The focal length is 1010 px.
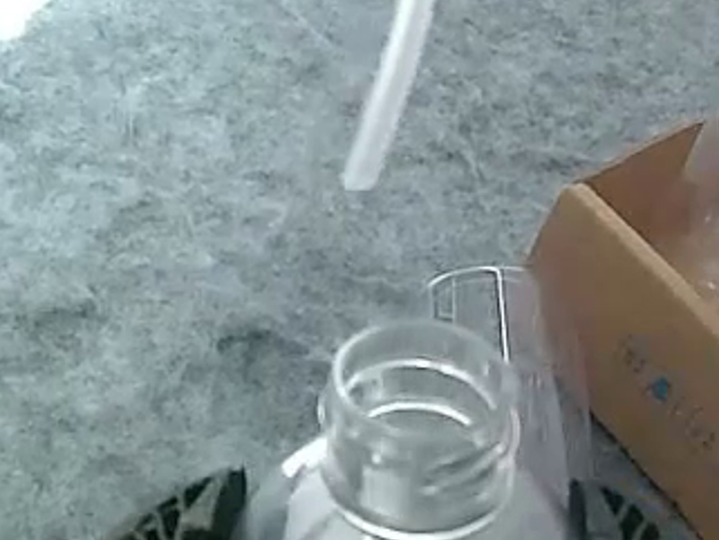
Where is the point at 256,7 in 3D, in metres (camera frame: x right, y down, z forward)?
(-0.035, -0.089, 0.348)

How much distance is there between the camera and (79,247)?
0.889 feet

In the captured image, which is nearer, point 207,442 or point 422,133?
point 207,442

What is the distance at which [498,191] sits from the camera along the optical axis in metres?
0.317

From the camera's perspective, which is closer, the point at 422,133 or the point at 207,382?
the point at 207,382

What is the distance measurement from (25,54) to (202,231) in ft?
0.275

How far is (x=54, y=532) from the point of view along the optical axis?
0.739ft

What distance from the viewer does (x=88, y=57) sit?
315 millimetres

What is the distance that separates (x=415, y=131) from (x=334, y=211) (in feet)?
0.159

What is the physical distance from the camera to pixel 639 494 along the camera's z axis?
0.258 meters

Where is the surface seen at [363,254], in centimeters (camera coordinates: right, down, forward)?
(0.1, -0.4, 28.9)

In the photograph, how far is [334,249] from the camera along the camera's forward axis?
288 millimetres

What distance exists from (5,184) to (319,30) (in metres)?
0.122

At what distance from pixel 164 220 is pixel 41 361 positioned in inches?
2.11

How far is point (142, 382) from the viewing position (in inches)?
9.86

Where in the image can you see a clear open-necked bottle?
(413, 500)

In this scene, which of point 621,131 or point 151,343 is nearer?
point 151,343

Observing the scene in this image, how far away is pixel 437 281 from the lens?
288mm
